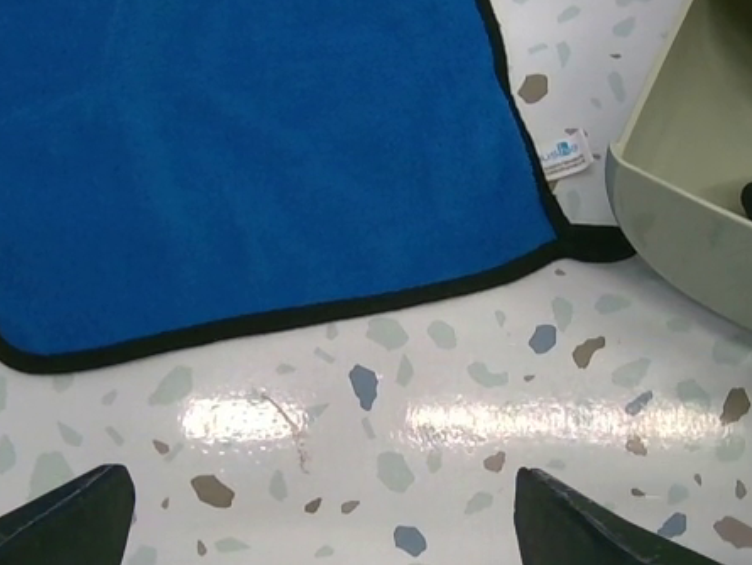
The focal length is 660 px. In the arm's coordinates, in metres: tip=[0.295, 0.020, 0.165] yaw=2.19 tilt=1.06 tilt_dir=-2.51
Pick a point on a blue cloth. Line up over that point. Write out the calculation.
Blue cloth: pixel (228, 144)
Spot straight below the gripper: (341, 499)
Error right in the picture ≈ -0.059 m
Error up in the picture ≈ 0.174 m
Picture right, in the arm's axes = (cos(yaw), sin(yaw)) = (cos(2.19), sin(2.19)) = (-0.580, 0.814)
Picture up, in the arm's axes = (-sin(yaw), cos(yaw)) = (-0.814, -0.580)
Move = error right · picture right + error up · picture up = -0.059 · (-0.580, 0.814) + 0.174 · (-0.814, -0.580) = (-0.107, -0.149) m
New position = tip + move = (0.295, 0.020) + (-0.107, -0.149) = (0.188, -0.129) m
Length of the move = √((-0.107)² + (-0.149)²) = 0.183 m
Already lined up (within 0.02 m)? 0.183 ≥ 0.02, so no
